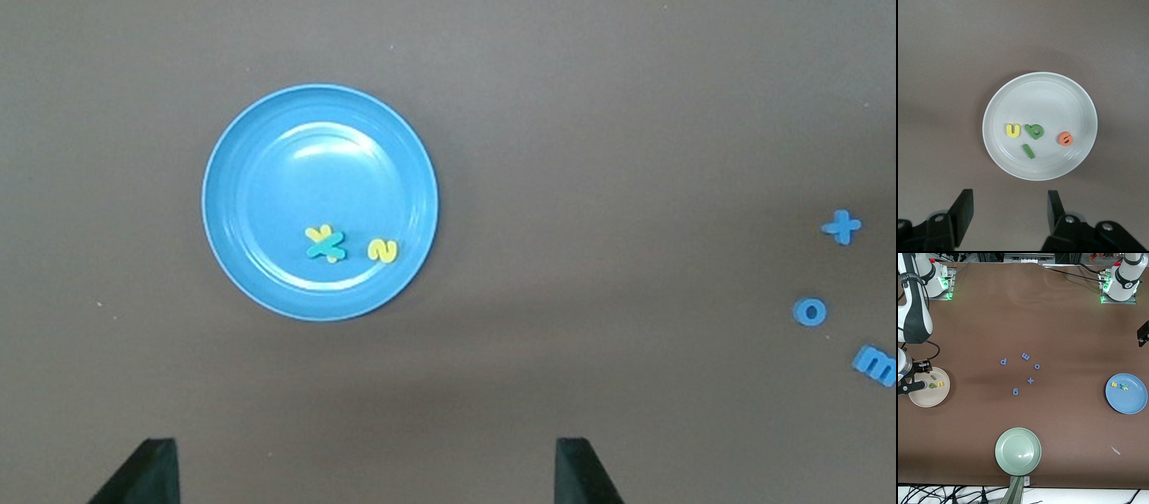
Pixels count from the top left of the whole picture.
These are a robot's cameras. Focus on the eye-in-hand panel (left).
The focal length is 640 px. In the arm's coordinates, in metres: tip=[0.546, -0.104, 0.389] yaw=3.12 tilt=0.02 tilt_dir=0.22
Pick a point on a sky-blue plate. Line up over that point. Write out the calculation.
Sky-blue plate: pixel (272, 154)
Where the gripper would land: (408, 241)
Gap right in the picture ≈ -0.114 m
Gap up in the picture ≈ 0.077 m
Picture right, in the arm's axes = (cos(yaw), sin(yaw)) = (cos(3.12), sin(3.12)) = (-1.000, 0.022)
Picture up, in the arm's axes = (-sin(yaw), cos(yaw)) = (-0.022, -1.000)
Move = gap right × picture right + gap up × picture up = -0.114 × (-1.000, 0.022) + 0.077 × (-0.022, -1.000) = (0.112, -0.080) m
New position = tip + move = (0.546, -0.104) + (0.112, -0.080) = (0.658, -0.184) m
Distance to move = √(0.112² + (-0.080)²) = 0.138 m
Lined up before moving (within 0.02 m)? 0.138 ≥ 0.02, so no
